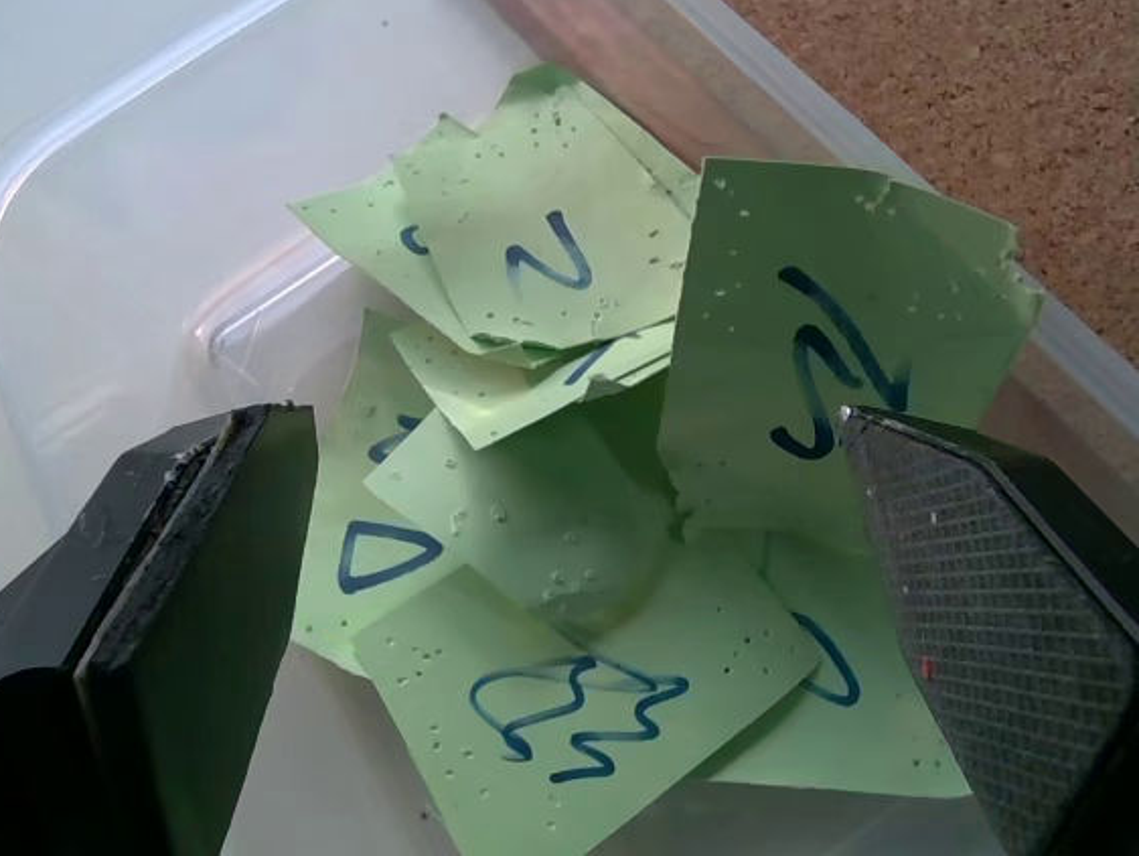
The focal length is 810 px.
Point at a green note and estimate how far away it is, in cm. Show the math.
Position in the image: (844, 287)
Edge pixels: (678, 331), (1000, 382)
Size in pixels = sqrt((1000 - 678)^2 + (382 - 331)^2) = 326 px
Physical size ≈ 4.4 cm
Distance from the camera = focal length * physical size / size in pixels = 810 * 4.4 / 326 = 10.9 cm
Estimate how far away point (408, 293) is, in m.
0.156
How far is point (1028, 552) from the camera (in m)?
0.067
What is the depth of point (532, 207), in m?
0.158
